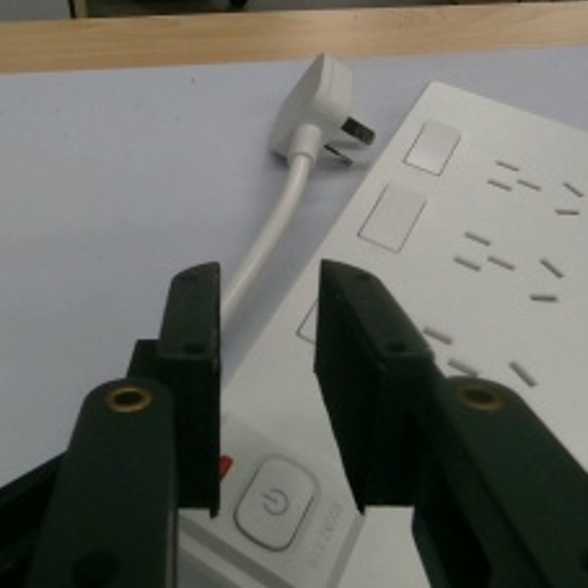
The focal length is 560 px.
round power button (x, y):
x=275, y=506
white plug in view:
True
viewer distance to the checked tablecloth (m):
No checked tablecloth in this image
